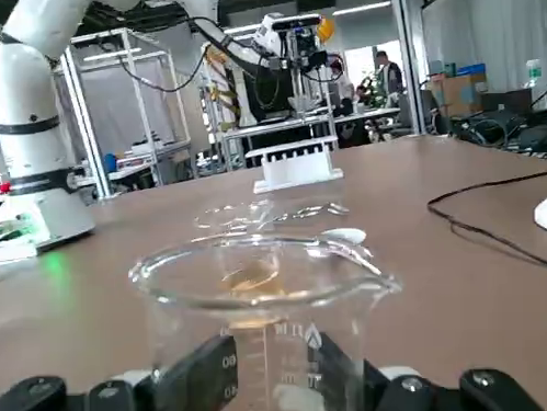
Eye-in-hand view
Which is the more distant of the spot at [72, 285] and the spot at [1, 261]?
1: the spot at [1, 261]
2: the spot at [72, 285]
1
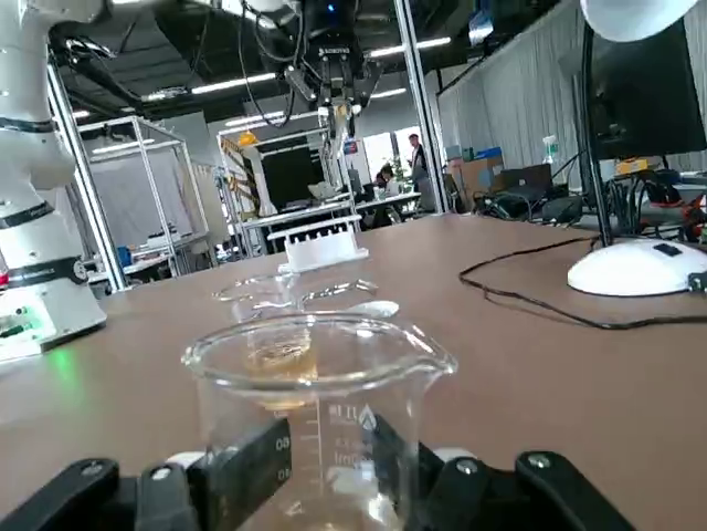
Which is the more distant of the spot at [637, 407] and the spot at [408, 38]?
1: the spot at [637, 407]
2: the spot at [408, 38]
2
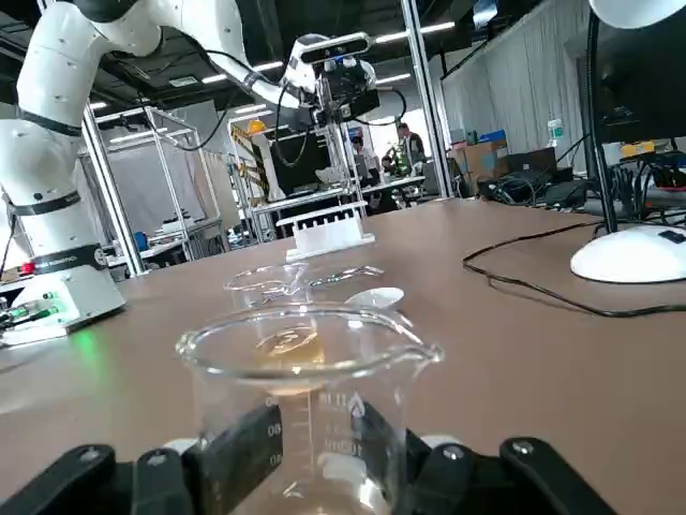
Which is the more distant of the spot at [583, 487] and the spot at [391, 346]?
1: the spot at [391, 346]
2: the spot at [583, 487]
1
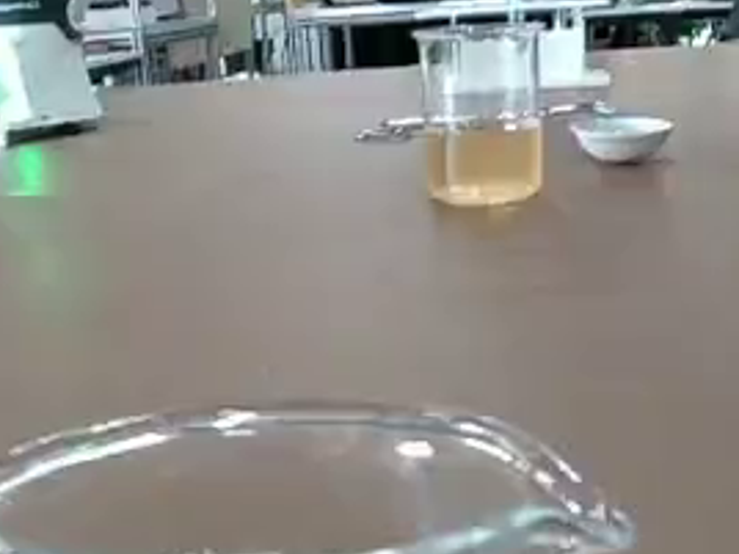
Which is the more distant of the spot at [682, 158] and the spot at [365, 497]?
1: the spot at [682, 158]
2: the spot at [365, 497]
1
